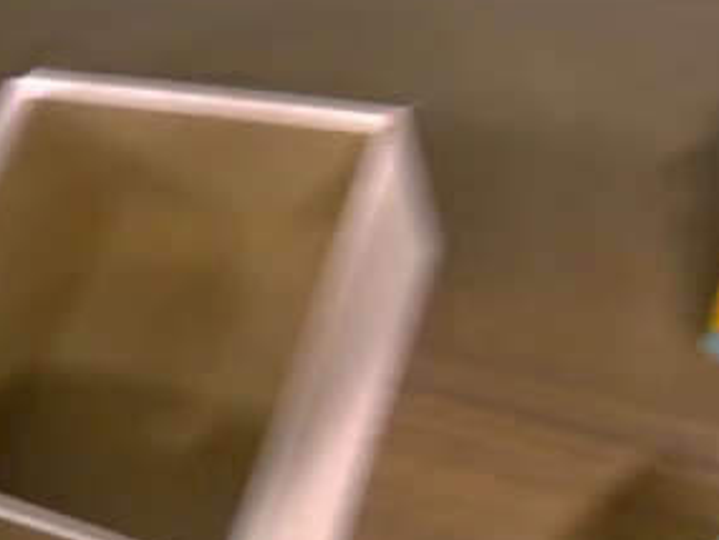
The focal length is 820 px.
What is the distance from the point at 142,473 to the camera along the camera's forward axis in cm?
38.5

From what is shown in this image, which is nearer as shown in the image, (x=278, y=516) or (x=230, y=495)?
(x=278, y=516)

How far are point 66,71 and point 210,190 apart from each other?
0.18m

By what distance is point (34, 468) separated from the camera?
1.305 ft

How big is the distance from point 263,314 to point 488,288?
112mm

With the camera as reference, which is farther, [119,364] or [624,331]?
[119,364]

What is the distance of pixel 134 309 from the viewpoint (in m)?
0.43

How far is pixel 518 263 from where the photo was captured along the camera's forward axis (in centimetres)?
40.0

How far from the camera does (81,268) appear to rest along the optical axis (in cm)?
44.4

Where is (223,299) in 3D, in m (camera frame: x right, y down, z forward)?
(-0.071, 0.016, 0.424)

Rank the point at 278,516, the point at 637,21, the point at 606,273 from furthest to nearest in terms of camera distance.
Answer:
1. the point at 637,21
2. the point at 606,273
3. the point at 278,516

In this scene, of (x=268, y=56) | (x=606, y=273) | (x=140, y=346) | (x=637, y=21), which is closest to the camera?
(x=606, y=273)

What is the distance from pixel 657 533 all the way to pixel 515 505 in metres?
0.06

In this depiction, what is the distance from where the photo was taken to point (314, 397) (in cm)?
29.0

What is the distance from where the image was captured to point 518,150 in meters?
0.43

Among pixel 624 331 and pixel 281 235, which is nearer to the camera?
pixel 624 331

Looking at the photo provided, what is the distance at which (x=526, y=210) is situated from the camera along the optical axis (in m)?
0.41

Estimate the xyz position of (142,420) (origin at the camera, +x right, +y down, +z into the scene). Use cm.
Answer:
(-10.8, 7.5, 39.9)

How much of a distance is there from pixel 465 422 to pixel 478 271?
77 mm

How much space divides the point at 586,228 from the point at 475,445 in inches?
4.74

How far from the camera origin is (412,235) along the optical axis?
0.38m

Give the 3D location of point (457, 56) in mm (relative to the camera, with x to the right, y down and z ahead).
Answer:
(54, -118, 470)

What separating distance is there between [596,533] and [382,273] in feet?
0.46
